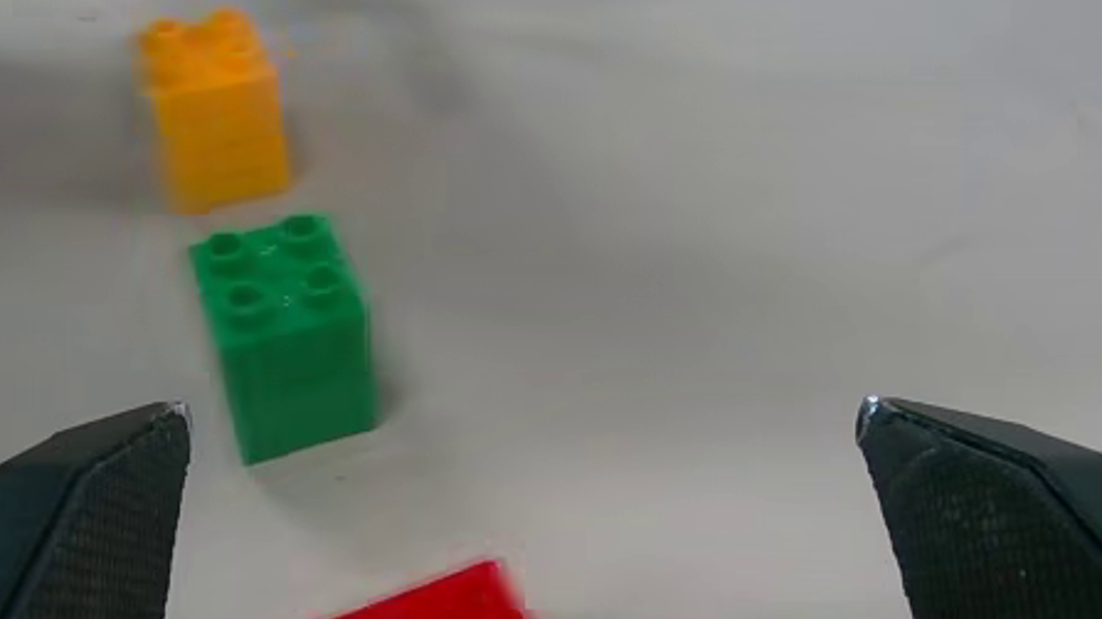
1. Guess the length of the green cube.
0.045 metres
2. Would the green cube make it through a 0.044 metres-wide passage? (yes/no)
Yes
3. distance from camera to the green cube?
0.186 metres
